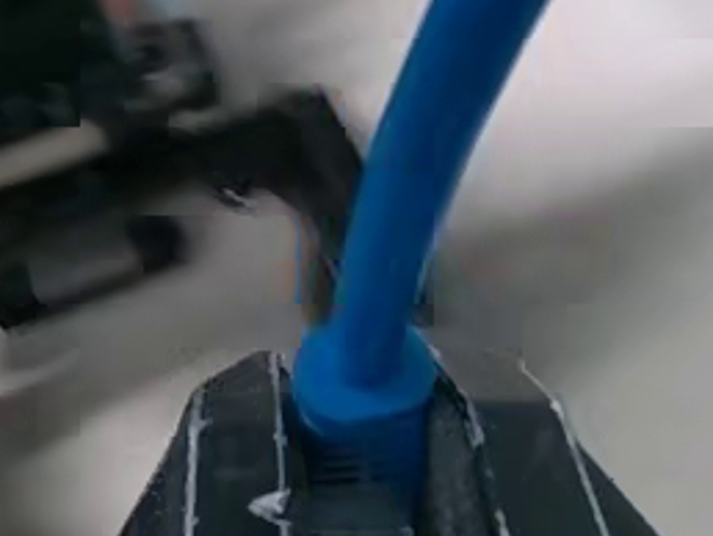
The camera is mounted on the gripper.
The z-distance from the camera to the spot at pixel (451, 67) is 6.5 cm.
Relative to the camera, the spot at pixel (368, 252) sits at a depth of 7.4 cm.
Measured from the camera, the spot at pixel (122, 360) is 17.3 cm away.
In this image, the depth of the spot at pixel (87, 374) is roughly 17.2 cm.
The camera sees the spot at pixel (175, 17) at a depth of 15.3 cm.
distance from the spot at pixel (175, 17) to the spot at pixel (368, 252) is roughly 9.1 cm
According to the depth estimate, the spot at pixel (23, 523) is 15.3 cm from the camera.
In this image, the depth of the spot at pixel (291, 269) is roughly 18.1 cm.
